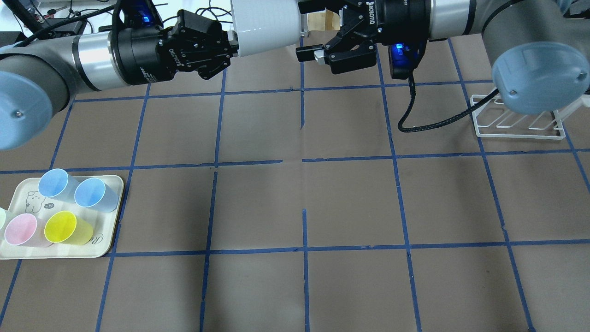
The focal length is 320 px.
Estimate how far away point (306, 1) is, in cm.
46.3
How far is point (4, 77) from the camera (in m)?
0.33
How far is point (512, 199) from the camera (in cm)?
80.5
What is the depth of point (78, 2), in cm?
131.0
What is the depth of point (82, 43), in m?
0.41
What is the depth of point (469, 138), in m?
0.88
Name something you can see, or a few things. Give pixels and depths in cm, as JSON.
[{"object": "cream plastic tray", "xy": [103, 223], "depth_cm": 83.8}, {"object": "pink plastic cup", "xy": [23, 229], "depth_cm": 79.6}, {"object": "yellow plastic cup", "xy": [62, 227], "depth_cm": 80.4}]
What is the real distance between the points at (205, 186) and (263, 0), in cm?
57.4
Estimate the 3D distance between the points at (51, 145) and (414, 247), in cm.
105.4
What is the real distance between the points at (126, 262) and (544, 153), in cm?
112.0
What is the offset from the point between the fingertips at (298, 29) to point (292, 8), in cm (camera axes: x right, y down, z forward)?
-0.8, -0.7, -4.5
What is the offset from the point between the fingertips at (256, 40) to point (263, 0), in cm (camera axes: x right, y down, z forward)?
1.7, -2.7, -6.0
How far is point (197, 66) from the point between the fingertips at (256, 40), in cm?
9.3
